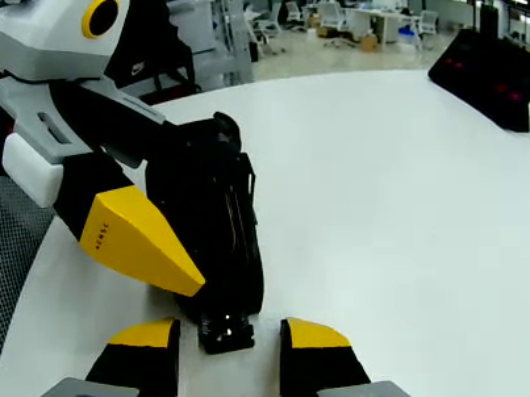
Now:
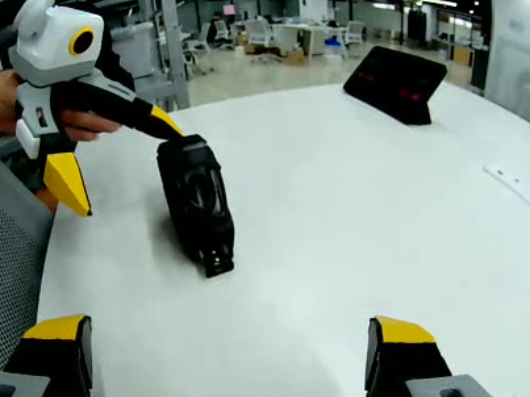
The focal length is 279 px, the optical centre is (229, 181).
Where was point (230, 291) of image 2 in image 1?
[245, 377]
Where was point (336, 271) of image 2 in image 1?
[412, 367]
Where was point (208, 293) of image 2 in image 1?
[211, 376]
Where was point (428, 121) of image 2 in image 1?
[526, 128]
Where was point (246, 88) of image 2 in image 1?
[317, 72]
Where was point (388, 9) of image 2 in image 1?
[460, 2]
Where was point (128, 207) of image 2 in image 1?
hidden
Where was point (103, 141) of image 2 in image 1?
hidden
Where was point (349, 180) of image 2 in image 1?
[446, 204]
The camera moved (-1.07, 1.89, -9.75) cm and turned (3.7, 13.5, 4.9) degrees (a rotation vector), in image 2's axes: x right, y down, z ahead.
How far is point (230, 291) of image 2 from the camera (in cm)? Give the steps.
Same point in image 1: (245, 377)
Lens distortion: too large to triangulate
Depth by eye ≈ 19.8 cm
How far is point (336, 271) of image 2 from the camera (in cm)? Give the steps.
Same point in image 1: (412, 367)
Lens distortion: too large to triangulate
Depth by eye ≈ 20.2 cm
